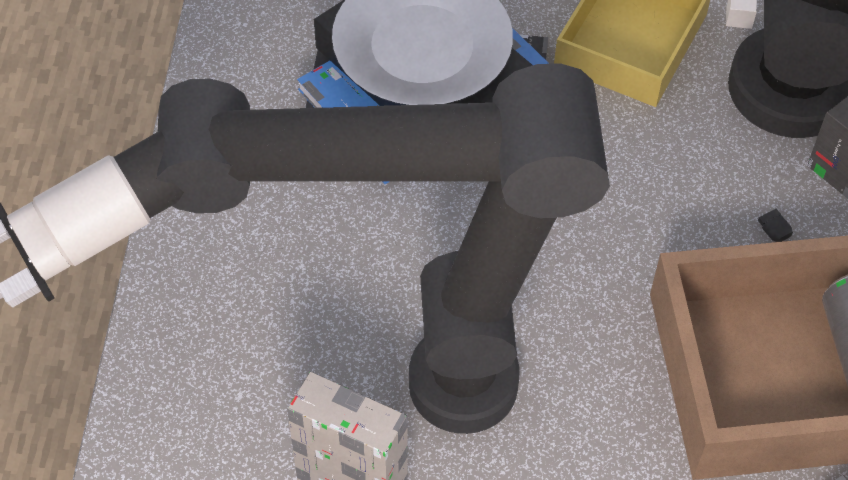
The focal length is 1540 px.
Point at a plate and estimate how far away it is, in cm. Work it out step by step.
Position in the image: (422, 47)
Opposite edges: (335, 52), (510, 52)
Apparent span = 510 - 335 = 175 px
Actual span ≈ 17.8 cm
Distance = focal length · actual span / apparent span = 1540 · 17.8 / 175 = 156.6 cm
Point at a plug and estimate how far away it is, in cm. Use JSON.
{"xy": [775, 226], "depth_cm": 155.2}
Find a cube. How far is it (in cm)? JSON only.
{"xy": [741, 13], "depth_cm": 169.4}
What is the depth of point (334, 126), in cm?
121.3
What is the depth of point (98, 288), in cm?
242.7
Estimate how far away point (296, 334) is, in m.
1.493
